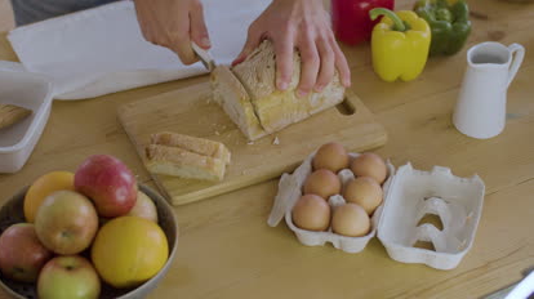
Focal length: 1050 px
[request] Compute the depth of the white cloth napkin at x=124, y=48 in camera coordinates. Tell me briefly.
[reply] In this image, the depth of the white cloth napkin at x=124, y=48 is roughly 152.3cm.
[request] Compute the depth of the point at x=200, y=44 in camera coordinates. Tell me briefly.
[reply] In this image, the depth of the point at x=200, y=44 is roughly 141.9cm.
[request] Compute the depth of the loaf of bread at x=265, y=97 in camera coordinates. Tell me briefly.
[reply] In this image, the depth of the loaf of bread at x=265, y=97 is roughly 135.4cm.
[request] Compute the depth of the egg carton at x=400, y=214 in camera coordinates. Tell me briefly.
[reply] In this image, the depth of the egg carton at x=400, y=214 is roughly 124.3cm.
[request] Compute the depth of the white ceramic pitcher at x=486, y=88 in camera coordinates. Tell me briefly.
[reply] In this image, the depth of the white ceramic pitcher at x=486, y=88 is roughly 131.3cm.
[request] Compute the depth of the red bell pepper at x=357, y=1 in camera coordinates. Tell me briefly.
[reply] In this image, the depth of the red bell pepper at x=357, y=1 is roughly 150.4cm.
